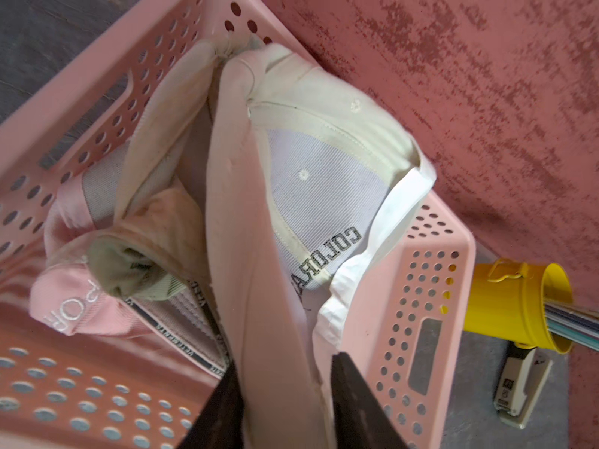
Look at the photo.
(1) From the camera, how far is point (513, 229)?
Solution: 42.1 centimetres
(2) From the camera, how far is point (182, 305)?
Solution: 14.6 centimetres
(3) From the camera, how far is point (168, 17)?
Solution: 14.5 centimetres
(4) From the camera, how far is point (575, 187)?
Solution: 30.4 centimetres
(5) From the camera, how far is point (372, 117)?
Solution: 17.1 centimetres
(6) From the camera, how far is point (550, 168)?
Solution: 29.3 centimetres
